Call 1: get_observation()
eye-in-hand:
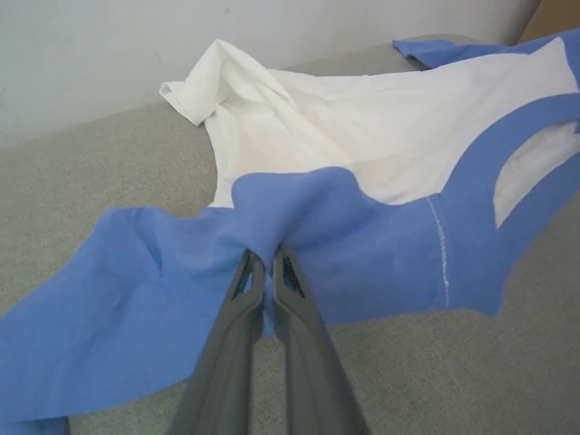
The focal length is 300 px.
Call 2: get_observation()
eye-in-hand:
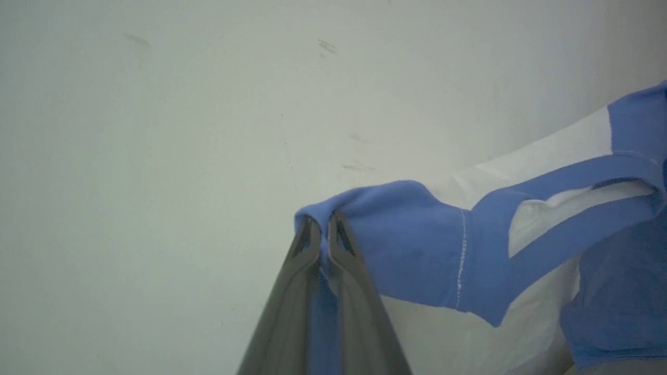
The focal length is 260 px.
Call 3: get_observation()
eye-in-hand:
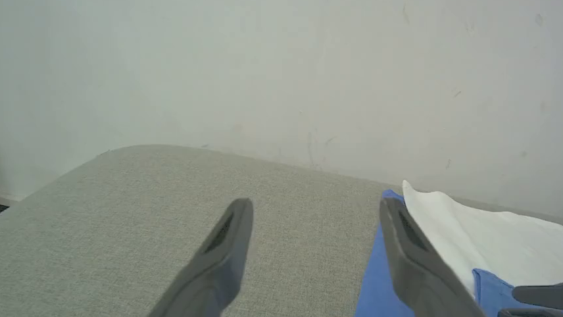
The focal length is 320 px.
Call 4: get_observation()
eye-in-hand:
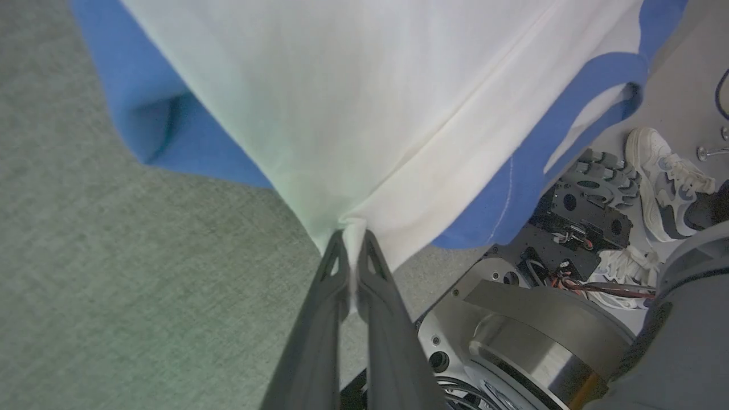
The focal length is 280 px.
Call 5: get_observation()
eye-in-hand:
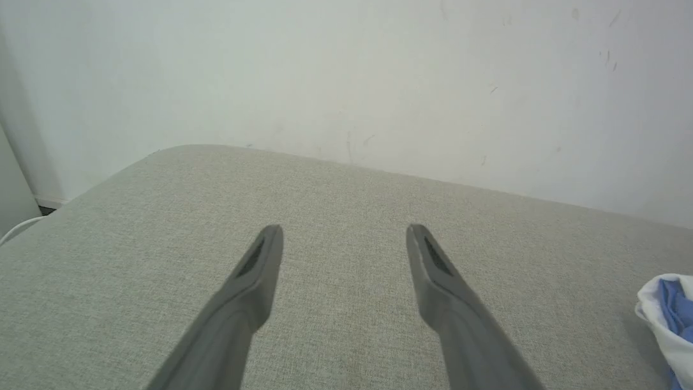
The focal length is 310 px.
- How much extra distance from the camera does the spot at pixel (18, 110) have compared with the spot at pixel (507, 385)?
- About 63.8 centimetres
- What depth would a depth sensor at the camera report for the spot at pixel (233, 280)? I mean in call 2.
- About 19.0 centimetres
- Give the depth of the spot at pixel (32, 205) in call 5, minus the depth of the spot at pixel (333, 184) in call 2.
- 64.1 centimetres
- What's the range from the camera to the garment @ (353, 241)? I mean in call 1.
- About 12.3 centimetres
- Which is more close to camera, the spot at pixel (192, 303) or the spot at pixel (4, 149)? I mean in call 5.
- The spot at pixel (192, 303)
